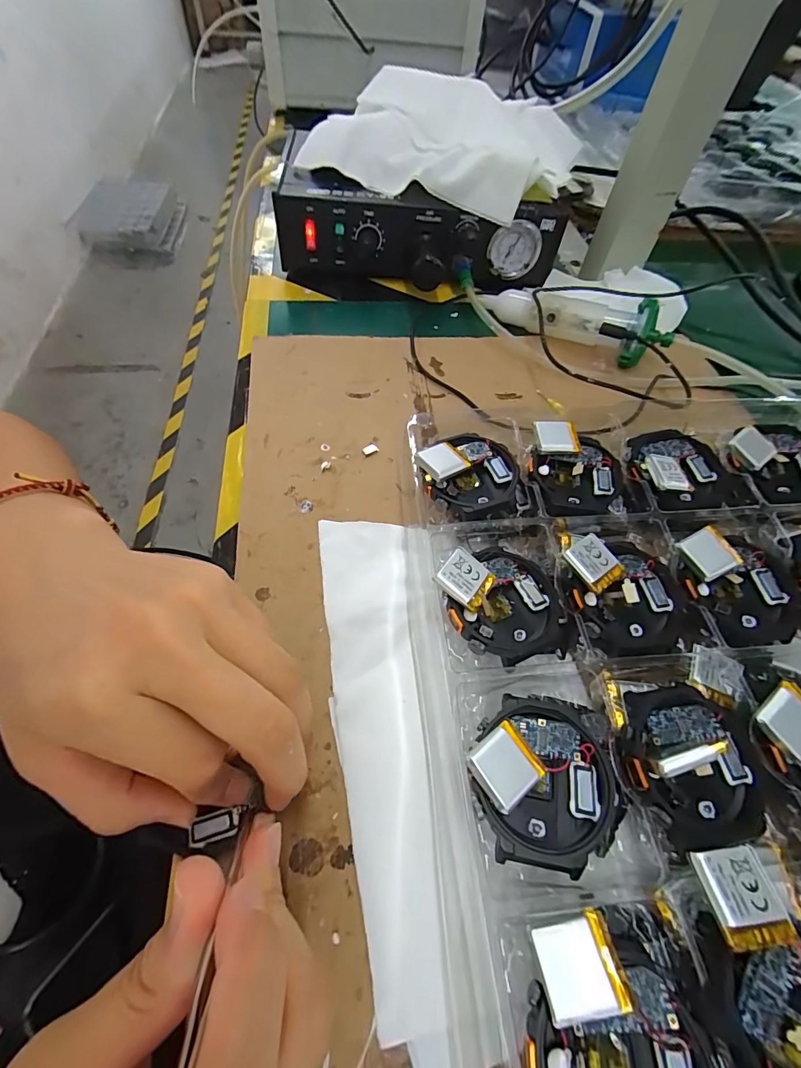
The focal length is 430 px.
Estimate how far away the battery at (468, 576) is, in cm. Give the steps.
Opposite edges: (444, 563), (486, 595)
Actual span ≈ 2.3 cm
Span in pixels = sqrt((486 - 444)^2 + (595 - 563)^2) = 53 px
Distance = focal length * actual span / span in pixels = 430 * 2.3 / 53 = 18.7 cm
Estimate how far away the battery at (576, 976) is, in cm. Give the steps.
Opposite edges: (568, 920), (595, 1023)
Actual span ≈ 3.1 cm
Span in pixels = sqrt((595 - 568)^2 + (1023 - 920)^2) = 106 px
Distance = focal length * actual span / span in pixels = 430 * 3.1 / 106 = 12.6 cm
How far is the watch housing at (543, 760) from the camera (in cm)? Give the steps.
Opposite edges: (545, 697), (547, 870)
Actual span ≈ 6.2 cm
Span in pixels = sqrt((547 - 545)^2 + (870 - 697)^2) = 173 px
Distance = focal length * actual span / span in pixels = 430 * 6.2 / 173 = 15.4 cm
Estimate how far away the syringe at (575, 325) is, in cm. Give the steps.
Opposite edges: (476, 297), (674, 329)
Actual span ≈ 15.8 cm
Span in pixels = sqrt((674 - 476)^2 + (329 - 297)^2) = 201 px
Distance = focal length * actual span / span in pixels = 430 * 15.8 / 201 = 33.8 cm
